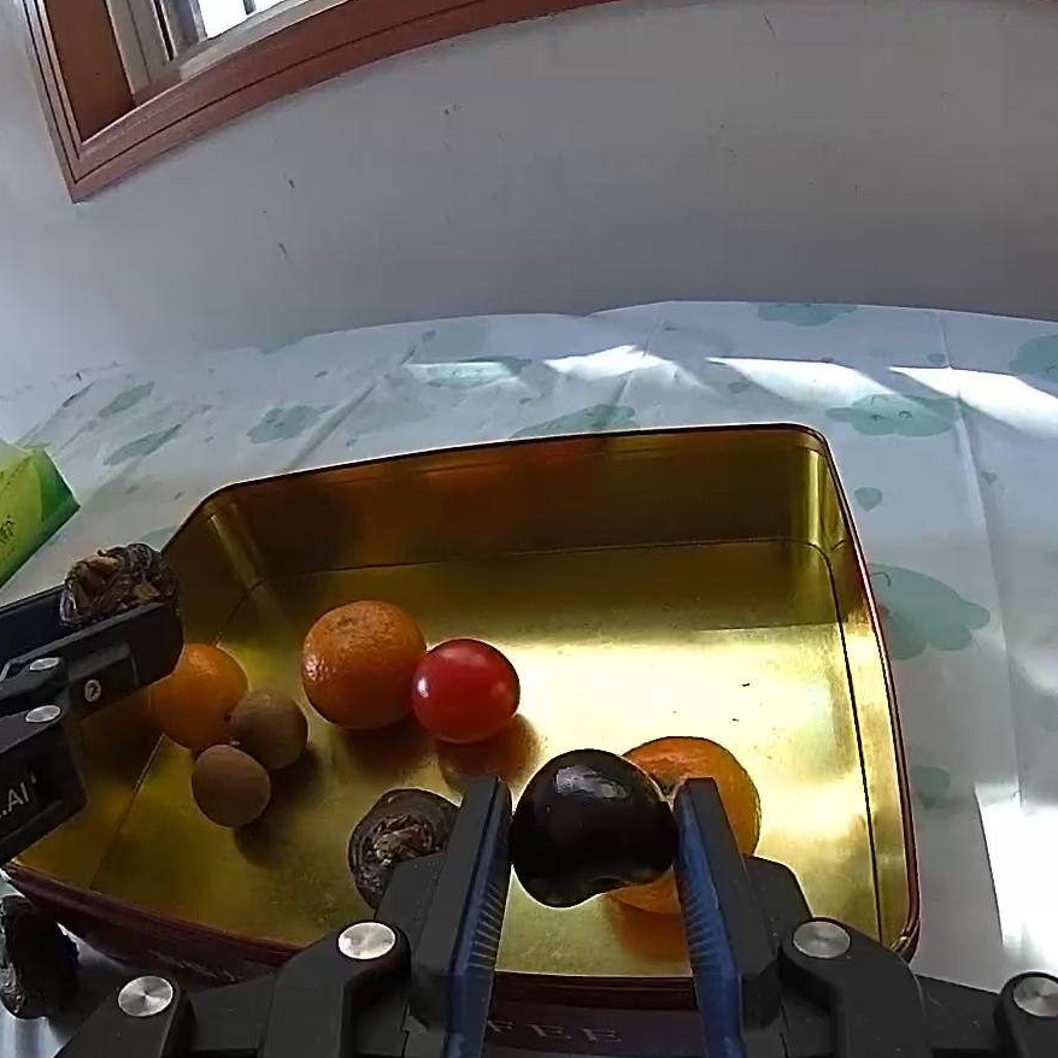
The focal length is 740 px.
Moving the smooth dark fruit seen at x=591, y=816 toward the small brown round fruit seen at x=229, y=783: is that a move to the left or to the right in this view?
Left

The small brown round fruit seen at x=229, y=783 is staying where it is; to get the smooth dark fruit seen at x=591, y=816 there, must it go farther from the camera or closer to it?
Farther

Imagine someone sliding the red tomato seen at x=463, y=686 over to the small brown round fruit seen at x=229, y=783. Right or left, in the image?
Left

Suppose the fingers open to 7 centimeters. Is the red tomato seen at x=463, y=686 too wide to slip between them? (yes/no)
No

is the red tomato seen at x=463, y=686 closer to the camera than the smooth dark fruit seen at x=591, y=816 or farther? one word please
Farther

